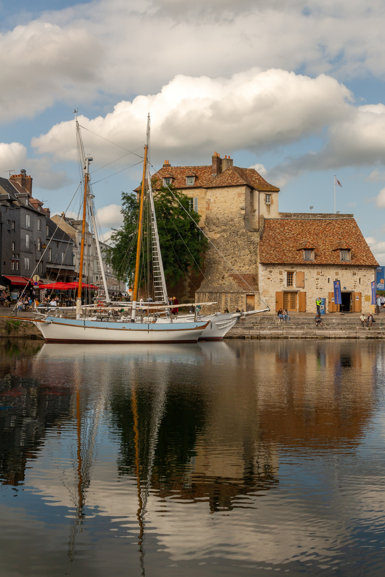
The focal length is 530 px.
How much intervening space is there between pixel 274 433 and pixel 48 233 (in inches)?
2574

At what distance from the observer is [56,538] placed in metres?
5.88

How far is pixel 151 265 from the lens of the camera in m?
46.6

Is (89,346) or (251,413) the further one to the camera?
(89,346)

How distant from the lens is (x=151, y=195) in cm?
3850

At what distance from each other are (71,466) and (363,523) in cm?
448

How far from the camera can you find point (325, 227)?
5819 centimetres

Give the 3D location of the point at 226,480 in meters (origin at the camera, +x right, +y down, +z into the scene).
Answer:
(0.49, 2.79, 7.69)

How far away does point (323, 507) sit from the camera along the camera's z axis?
6688mm

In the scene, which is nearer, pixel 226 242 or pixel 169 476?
pixel 169 476

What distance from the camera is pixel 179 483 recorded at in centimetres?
758

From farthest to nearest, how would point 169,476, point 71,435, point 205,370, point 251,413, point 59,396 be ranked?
point 205,370 → point 59,396 → point 251,413 → point 71,435 → point 169,476

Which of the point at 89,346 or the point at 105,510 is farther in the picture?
the point at 89,346

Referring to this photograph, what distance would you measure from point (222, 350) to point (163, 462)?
80.4 feet

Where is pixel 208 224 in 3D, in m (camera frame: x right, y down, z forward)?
(1.85, -7.30, 60.09)

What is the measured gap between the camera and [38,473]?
317 inches

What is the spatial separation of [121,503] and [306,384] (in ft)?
38.4

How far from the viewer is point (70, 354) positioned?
2872 cm

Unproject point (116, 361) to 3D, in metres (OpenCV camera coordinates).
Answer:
(-3.55, 3.43, 24.73)

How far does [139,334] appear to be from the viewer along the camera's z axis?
36781 millimetres

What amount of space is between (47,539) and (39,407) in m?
7.64

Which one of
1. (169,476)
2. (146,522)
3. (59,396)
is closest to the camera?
(146,522)

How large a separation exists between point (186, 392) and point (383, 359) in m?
14.6
